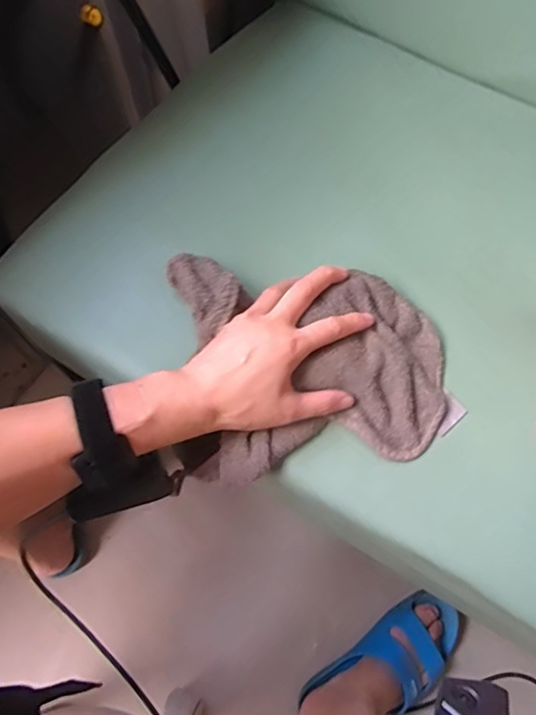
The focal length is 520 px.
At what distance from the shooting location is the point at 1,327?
714mm

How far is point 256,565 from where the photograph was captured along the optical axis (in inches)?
32.38

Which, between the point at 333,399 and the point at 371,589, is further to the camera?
the point at 371,589

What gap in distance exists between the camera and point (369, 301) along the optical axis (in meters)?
0.432

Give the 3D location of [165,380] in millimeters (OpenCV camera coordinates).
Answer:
(-71, 17, 369)

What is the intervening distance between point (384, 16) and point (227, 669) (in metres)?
0.864

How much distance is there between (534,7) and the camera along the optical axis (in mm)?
549

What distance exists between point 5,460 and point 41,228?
0.903ft

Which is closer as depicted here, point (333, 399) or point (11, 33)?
point (333, 399)

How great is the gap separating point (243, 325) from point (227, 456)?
0.329ft

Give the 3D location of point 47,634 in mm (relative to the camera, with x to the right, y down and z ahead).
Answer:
(-312, 395, 743)

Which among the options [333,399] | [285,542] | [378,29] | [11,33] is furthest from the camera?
[285,542]

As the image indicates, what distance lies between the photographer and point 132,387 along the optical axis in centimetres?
36.0

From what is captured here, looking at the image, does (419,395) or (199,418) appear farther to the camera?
(419,395)

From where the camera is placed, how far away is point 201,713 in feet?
2.097

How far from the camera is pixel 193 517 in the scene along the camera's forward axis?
2.875ft

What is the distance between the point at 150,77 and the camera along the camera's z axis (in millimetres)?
760

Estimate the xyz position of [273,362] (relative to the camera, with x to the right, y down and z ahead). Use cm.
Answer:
(0.5, 0.4, 37.5)

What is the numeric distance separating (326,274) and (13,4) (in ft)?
1.084

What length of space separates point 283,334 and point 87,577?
0.640 m

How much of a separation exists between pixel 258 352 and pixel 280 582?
1.806 ft

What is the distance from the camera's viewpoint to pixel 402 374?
404 mm

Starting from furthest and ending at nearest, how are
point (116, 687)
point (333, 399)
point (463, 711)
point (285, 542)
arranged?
point (285, 542) > point (116, 687) > point (333, 399) > point (463, 711)
